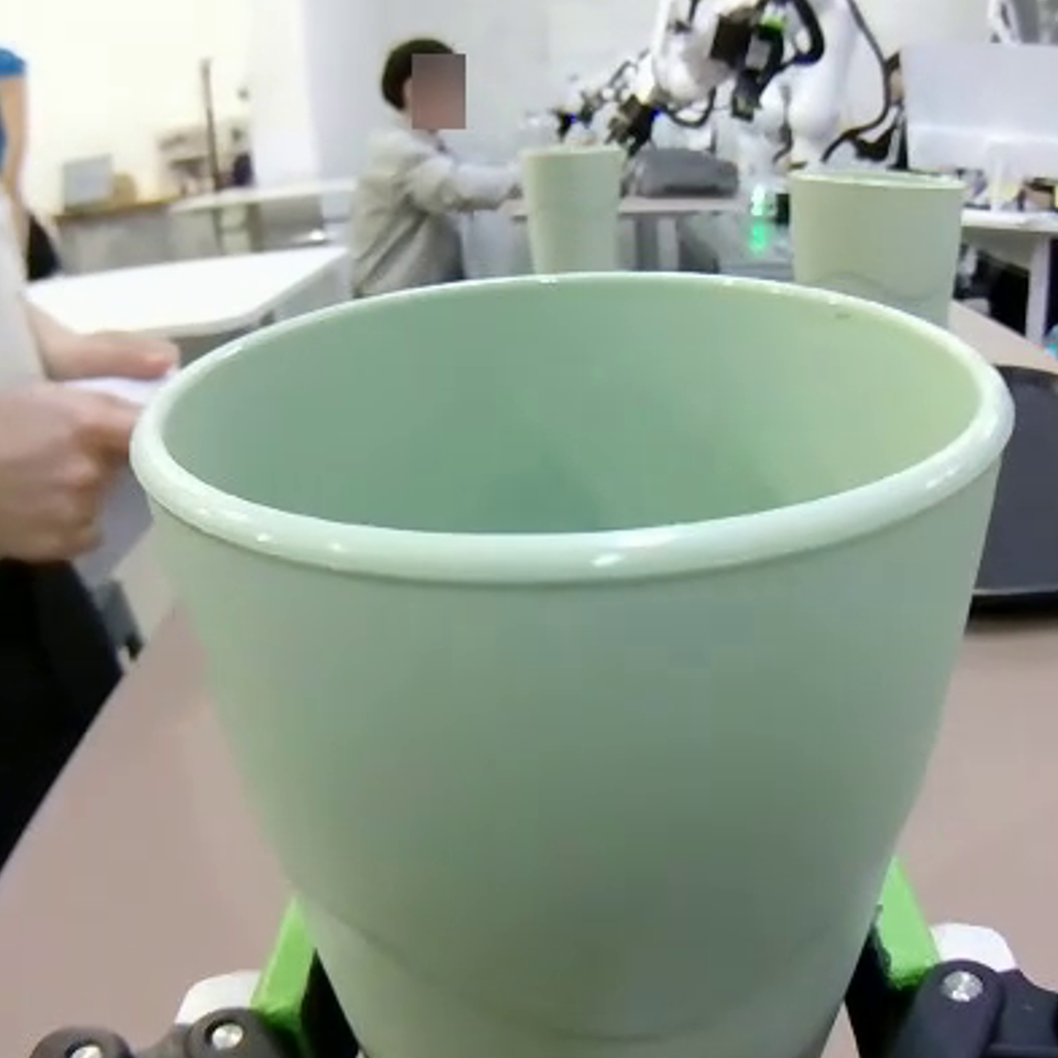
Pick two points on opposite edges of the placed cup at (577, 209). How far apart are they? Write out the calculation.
Actual span ≈ 7.4 cm
Edge pixels: (529, 209), (617, 209)
Span in the image = 617 - 529 = 88 px
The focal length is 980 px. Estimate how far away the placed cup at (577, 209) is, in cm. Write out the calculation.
Depth = focal length × actual span / span in the image = 980 × 7.4 / 88 = 82.4 cm
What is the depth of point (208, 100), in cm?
396.0
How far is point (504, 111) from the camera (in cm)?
491.6
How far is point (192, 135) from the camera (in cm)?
447.2
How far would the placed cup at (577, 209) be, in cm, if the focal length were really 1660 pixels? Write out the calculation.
Depth = focal length × actual span / span in the image = 1660 × 7.4 / 88 = 139.6 cm
